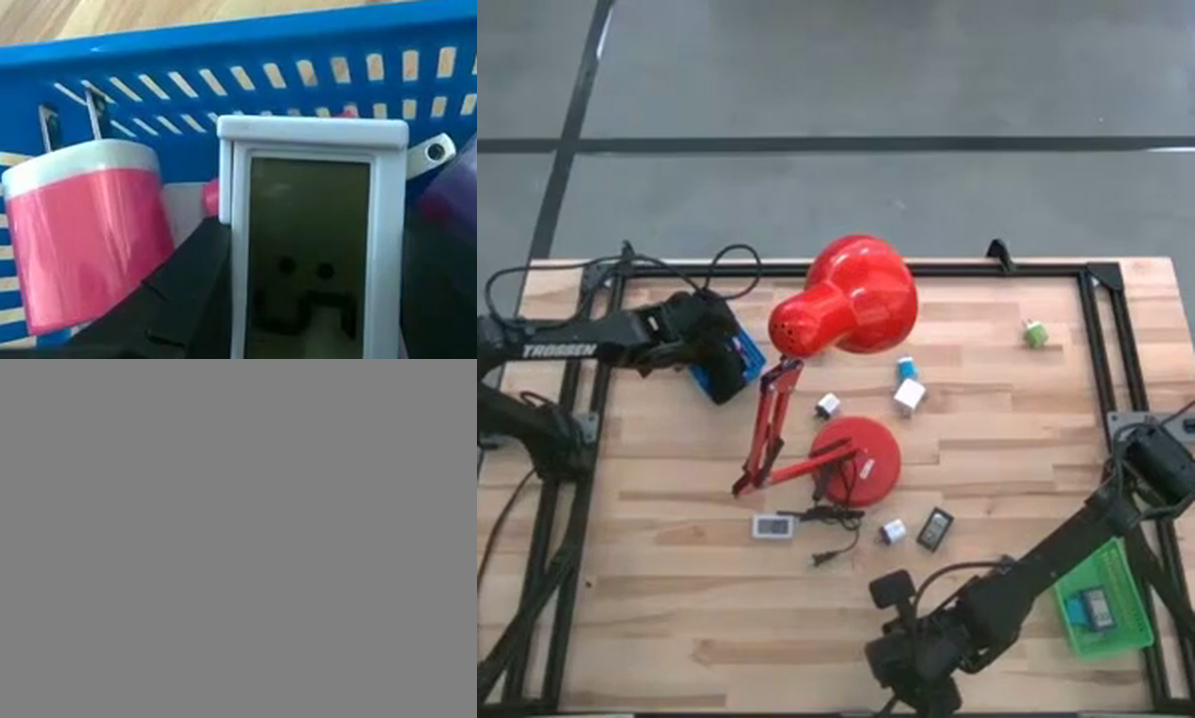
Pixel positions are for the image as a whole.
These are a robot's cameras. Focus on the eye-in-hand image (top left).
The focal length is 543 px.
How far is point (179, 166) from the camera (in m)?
0.155
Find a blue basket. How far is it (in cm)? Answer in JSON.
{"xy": [365, 54], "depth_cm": 10.2}
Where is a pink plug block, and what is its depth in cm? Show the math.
Location: (86, 236)
Endpoints: (13, 249), (168, 217)
Span in the image = √((168 − 13)² + (249 − 217)²) = 158 px
Real span ≈ 3.1 cm
Distance from the camera = focal length × real span ÷ span in the image = 543 × 3.1 ÷ 158 = 10.7 cm
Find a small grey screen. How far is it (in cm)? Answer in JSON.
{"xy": [307, 259], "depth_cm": 9.2}
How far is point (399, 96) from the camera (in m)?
0.117
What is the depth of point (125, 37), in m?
0.106
